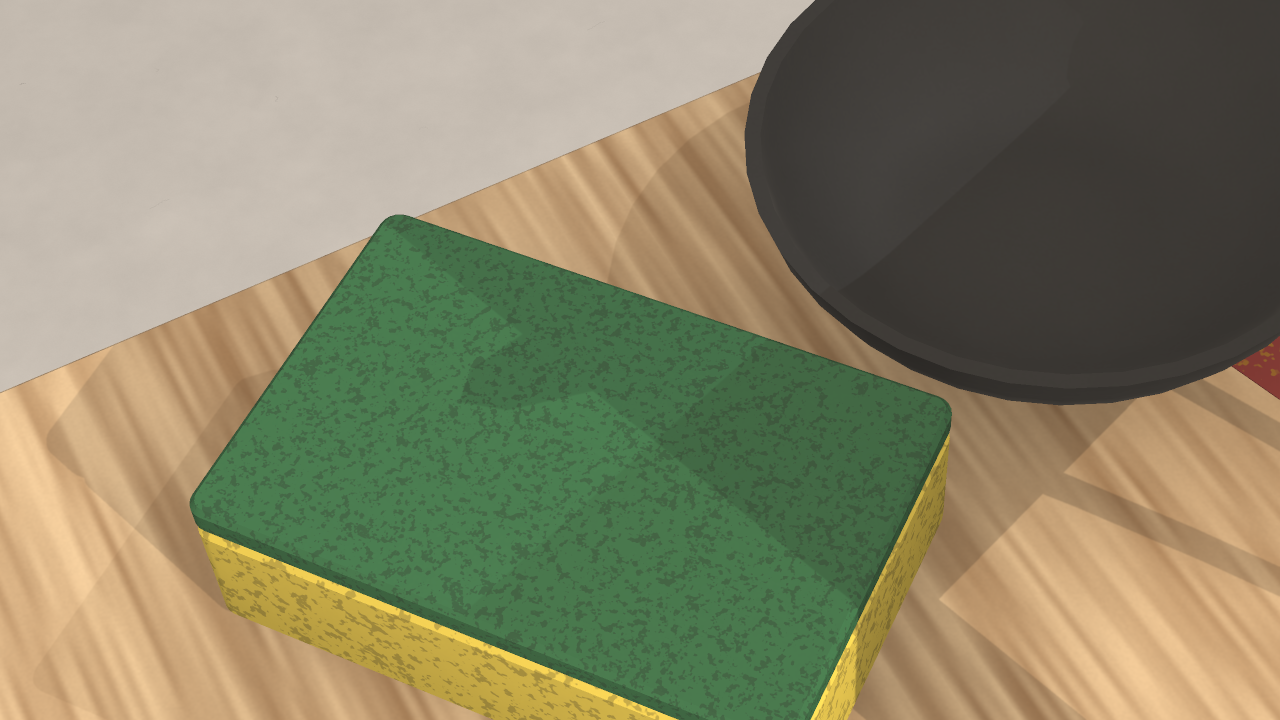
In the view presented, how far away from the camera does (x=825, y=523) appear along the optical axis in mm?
381

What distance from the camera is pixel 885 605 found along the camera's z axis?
394 millimetres

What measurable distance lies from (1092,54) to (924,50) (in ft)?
0.111

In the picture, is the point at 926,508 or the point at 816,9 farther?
the point at 816,9

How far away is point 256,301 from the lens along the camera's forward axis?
46.0 centimetres

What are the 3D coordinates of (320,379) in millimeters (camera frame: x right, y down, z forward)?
(-55, 3, 405)

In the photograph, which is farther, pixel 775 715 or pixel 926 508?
pixel 926 508

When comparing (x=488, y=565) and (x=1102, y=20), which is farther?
(x=1102, y=20)

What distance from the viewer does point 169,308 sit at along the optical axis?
5.206ft

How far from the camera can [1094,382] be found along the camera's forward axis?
1.309 ft

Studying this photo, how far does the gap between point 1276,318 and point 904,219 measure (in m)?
0.081

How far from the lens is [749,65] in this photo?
169.4cm

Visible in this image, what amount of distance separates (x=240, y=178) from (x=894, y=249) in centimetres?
125.0

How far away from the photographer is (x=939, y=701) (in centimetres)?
39.9

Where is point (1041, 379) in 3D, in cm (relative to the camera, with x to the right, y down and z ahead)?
(6.8, 0.3, 40.0)

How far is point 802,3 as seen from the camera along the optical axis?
172.9 cm

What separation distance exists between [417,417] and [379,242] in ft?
0.131
